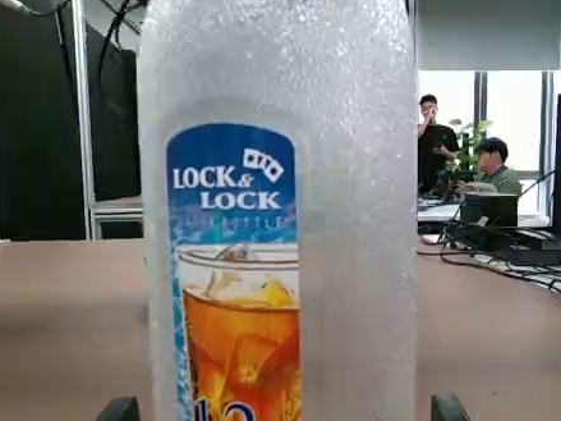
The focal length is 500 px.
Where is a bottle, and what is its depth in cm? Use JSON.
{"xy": [277, 72], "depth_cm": 12.5}
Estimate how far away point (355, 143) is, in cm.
13.2
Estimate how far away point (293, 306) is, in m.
0.127
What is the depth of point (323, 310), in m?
0.131
